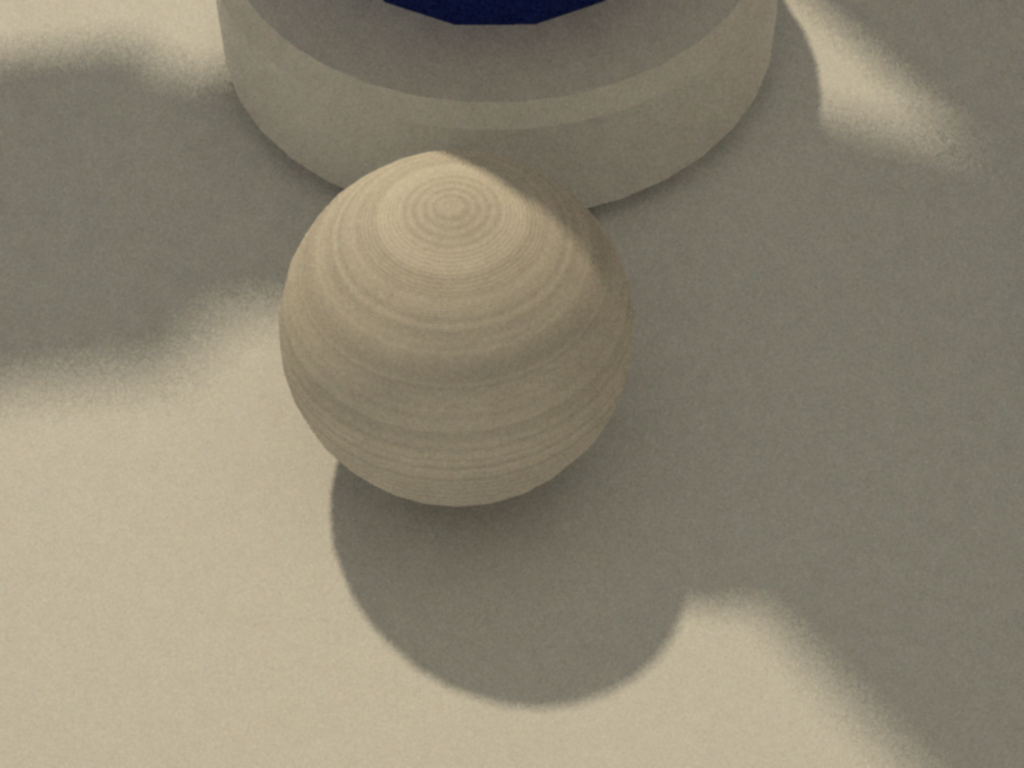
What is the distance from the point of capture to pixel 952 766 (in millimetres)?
372

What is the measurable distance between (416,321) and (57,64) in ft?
0.552

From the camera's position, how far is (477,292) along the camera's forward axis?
1.181 ft

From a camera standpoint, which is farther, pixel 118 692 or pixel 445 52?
pixel 445 52

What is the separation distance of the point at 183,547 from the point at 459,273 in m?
0.086

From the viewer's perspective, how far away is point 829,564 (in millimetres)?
399

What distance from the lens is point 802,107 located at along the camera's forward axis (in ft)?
1.562

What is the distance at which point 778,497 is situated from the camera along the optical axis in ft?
1.341

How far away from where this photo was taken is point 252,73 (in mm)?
454

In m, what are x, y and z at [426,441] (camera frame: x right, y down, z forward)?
(-0.015, 0.010, 0.367)

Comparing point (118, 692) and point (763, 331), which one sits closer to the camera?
point (118, 692)

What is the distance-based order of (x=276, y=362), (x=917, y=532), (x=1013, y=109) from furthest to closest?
(x=1013, y=109) → (x=276, y=362) → (x=917, y=532)

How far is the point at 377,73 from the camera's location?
434 millimetres

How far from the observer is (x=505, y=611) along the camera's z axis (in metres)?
0.393

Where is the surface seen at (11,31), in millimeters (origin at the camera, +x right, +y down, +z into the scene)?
(-119, -84, 494)

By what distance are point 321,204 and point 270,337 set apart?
0.039 metres

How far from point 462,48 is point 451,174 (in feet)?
0.240
